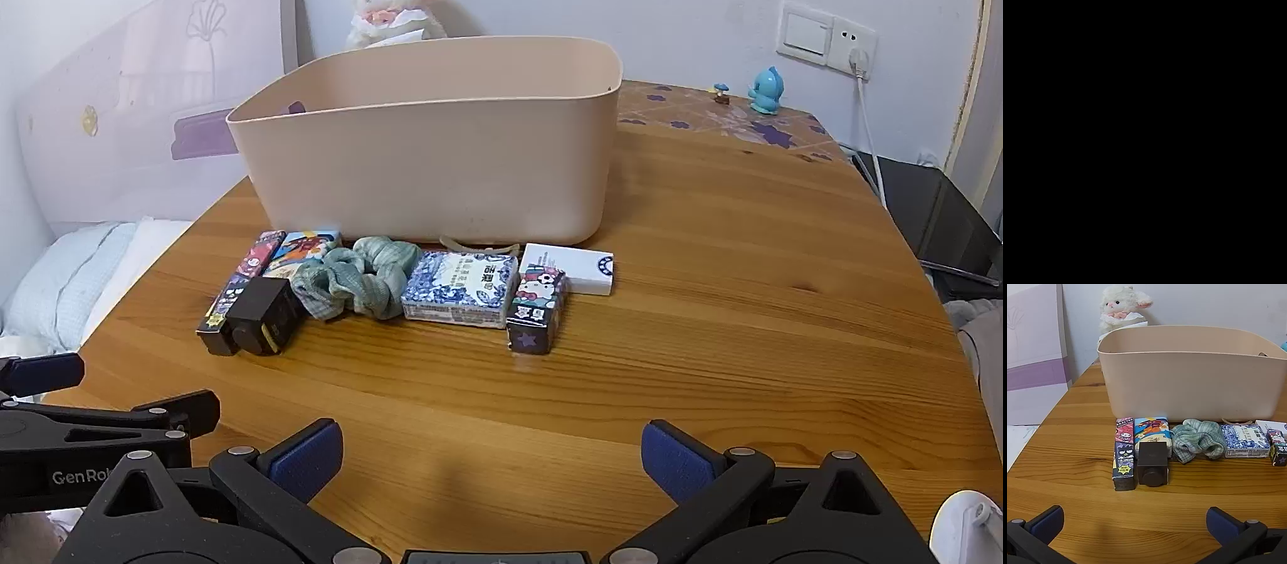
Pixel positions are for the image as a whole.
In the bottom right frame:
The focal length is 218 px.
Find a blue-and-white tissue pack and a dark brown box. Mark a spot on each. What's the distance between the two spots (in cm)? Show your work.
Blue-and-white tissue pack: pixel (1245, 441), depth ≈ 26.0 cm
Dark brown box: pixel (1152, 467), depth ≈ 23.1 cm
Gap in the image plane ≈ 12.9 cm
Depth gap = 26.0 - 23.1 = 2.9 cm
Straight-line distance = √(gap in the image plane² + depth gap²) = √(12.9² + 2.9²) = 13.2 cm
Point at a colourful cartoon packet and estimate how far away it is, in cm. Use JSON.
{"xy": [1152, 430], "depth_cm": 28.8}
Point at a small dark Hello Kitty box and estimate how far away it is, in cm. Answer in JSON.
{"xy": [1279, 448], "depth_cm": 24.2}
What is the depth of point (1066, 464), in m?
0.29
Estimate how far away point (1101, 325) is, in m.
0.56
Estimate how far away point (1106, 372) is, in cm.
28.0
